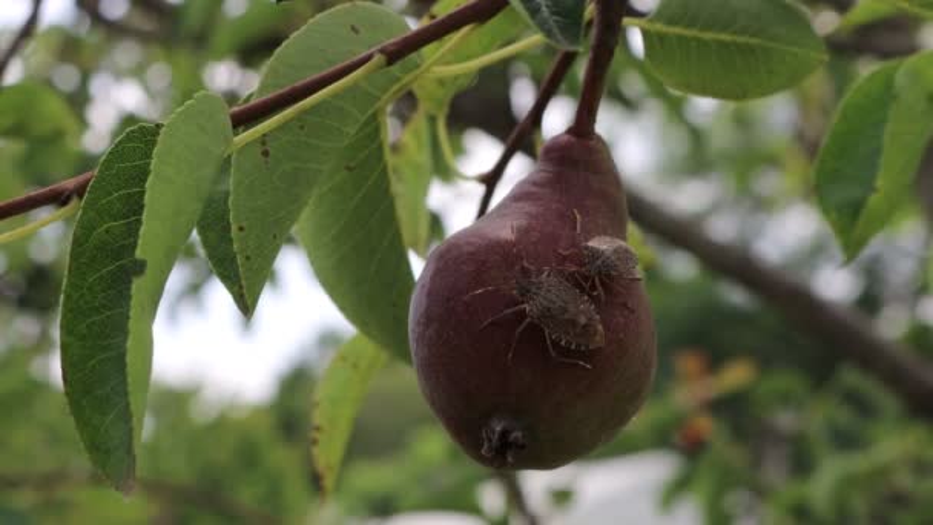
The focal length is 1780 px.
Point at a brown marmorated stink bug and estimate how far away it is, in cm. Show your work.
Position in the image: (553, 312)
Edge pixels: (485, 287), (603, 344)
Span in pixels = √((603 - 485)² + (344 - 287)²) = 131 px
Physical span ≈ 2.0 cm
Distance from the camera = focal length × physical span / span in pixels = 1780 × 2.0 / 131 = 27.2 cm
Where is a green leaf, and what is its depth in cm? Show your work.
Position in the image: (132, 272)
Edge pixels: (95, 465), (197, 97)
Span in pixels = √((197 - 95)² + (465 - 97)²) = 382 px
Physical span ≈ 5.7 cm
Distance from the camera = focal length × physical span / span in pixels = 1780 × 5.7 / 382 = 26.6 cm
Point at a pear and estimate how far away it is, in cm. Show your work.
Position in the image: (534, 318)
Edge pixels: (507, 468), (571, 137)
Span in pixels = √((571 - 507)² + (468 - 137)²) = 337 px
Physical span ≈ 5.2 cm
Distance from the camera = focal length × physical span / span in pixels = 1780 × 5.2 / 337 = 27.5 cm
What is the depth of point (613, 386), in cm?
27.4
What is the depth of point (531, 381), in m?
0.27
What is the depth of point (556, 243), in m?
0.28
